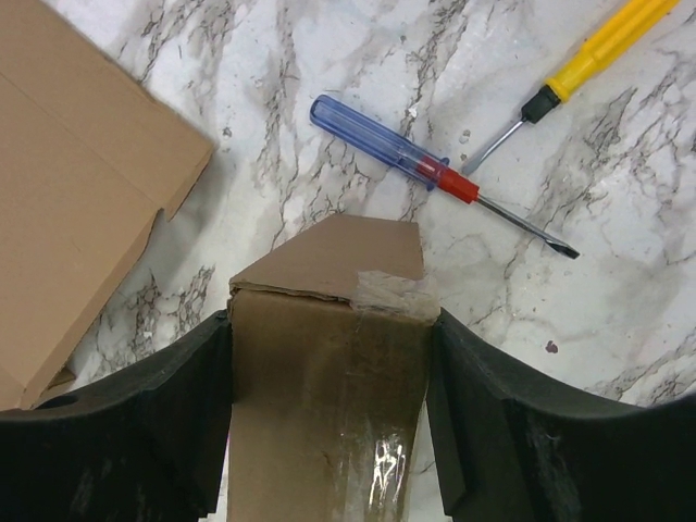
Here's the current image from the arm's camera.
How far does the spot at pixel 81,61 lie from the point of view of this shot?
=> The camera is separated from the spot at pixel 81,61 by 12.4 inches.
How far does the spot at pixel 257,327 lie from the point of view of this shot?
=> The camera is separated from the spot at pixel 257,327 by 5.0 inches.
How far does the spot at pixel 654,348 lie from the point of view of this shot?
=> The camera is separated from the spot at pixel 654,348 by 11.1 inches.
How far does the spot at pixel 389,256 lie from the point of view of this shot?
=> The camera is separated from the spot at pixel 389,256 by 7.4 inches.
How far does the spot at pixel 360,272 lie from the point of view of this shot?
=> The camera is separated from the spot at pixel 360,272 by 6.1 inches.
How far does the spot at pixel 183,227 lie from the point of view of this shot?
=> The camera is separated from the spot at pixel 183,227 by 13.1 inches.
